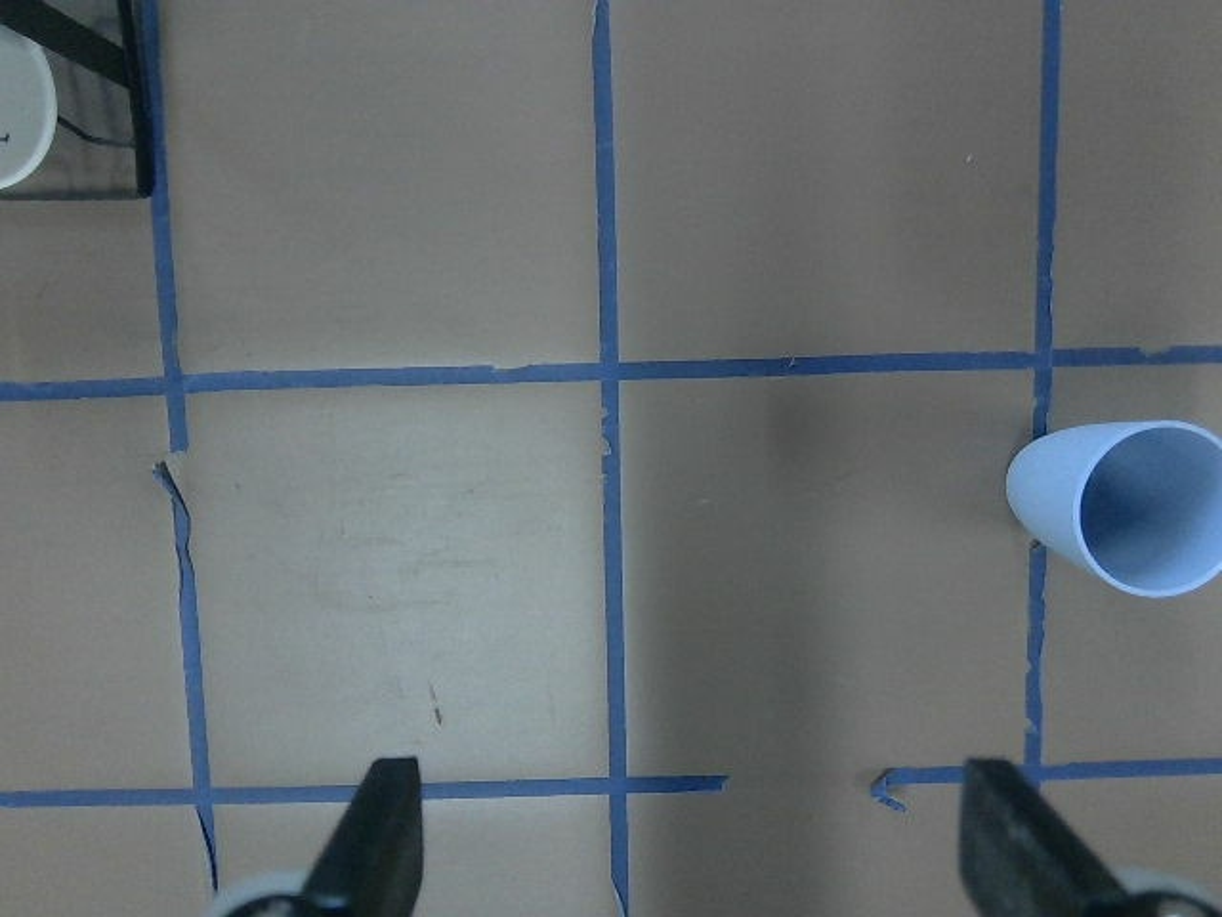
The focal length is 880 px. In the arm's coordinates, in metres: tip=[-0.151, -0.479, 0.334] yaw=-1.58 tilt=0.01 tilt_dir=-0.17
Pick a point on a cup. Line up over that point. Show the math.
Cup: at (1121, 497)
Spot straight below the gripper: (637, 508)
Error right in the image ≈ 0.264 m
Error up in the image ≈ 0.005 m
Image right, in the arm's axes = (cos(yaw), sin(yaw)) = (cos(-1.58), sin(-1.58)) = (-0.009, -1.000)
Image up, in the arm's axes = (-sin(yaw), cos(yaw)) = (1.000, -0.009)
Move = error right × image right + error up × image up = 0.264 × (-0.009, -1.000) + 0.005 × (1.000, -0.009) = (0.003, -0.264) m
New position = tip + move = (-0.151, -0.479) + (0.003, -0.264) = (-0.148, -0.743) m
Distance to move = √(0.003² + (-0.264)²) = 0.264 m
Lined up already (within 0.02 m)? 0.264 ≥ 0.02, so no
